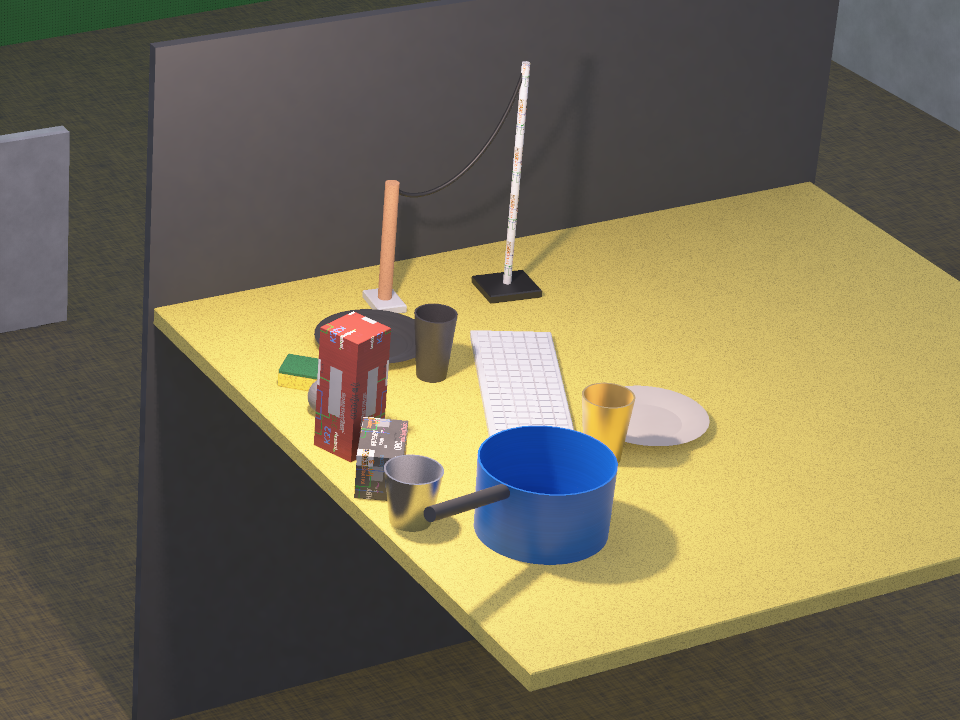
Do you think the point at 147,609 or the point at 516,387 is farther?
the point at 147,609

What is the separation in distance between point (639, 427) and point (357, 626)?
97.3cm

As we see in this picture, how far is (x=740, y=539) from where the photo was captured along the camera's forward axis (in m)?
4.538

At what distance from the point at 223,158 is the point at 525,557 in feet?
3.079

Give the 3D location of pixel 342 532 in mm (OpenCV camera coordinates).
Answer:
(-238, 299, 5462)

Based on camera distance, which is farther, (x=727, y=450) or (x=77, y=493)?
(x=77, y=493)

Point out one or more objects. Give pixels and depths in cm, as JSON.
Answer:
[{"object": "cup", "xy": [433, 340], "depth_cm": 484.8}]

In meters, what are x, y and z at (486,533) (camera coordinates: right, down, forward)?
(0.009, 0.246, 4.461)

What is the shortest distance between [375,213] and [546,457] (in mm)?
773

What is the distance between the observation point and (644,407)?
191.42 inches

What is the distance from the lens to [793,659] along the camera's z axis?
5.762 m

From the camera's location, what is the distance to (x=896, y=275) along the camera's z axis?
210.80 inches

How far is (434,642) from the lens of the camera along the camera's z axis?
569.3 centimetres

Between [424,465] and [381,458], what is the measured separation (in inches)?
2.54

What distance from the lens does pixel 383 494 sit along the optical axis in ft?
14.947

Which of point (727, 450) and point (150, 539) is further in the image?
point (150, 539)

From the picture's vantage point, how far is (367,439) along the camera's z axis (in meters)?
4.570

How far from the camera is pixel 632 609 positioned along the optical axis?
434.9 cm
